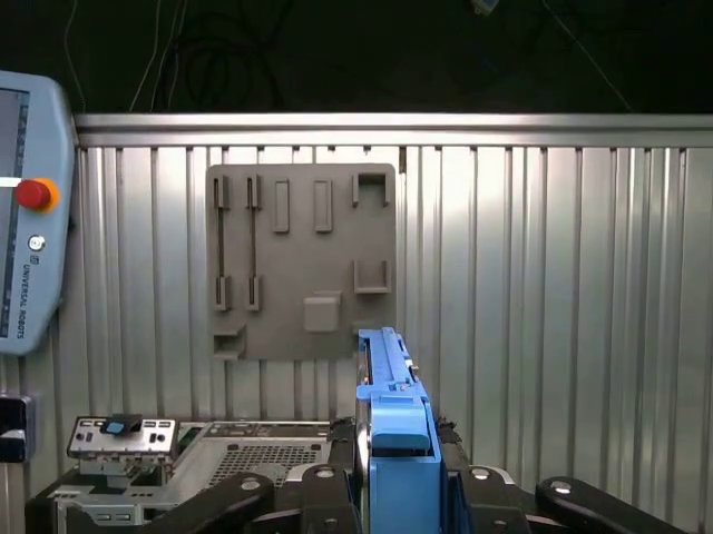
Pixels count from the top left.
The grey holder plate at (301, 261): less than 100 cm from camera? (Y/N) Y
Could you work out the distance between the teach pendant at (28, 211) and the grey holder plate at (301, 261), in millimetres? 287 mm
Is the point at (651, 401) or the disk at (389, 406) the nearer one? The disk at (389, 406)
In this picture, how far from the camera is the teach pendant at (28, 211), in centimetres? 45.4 cm
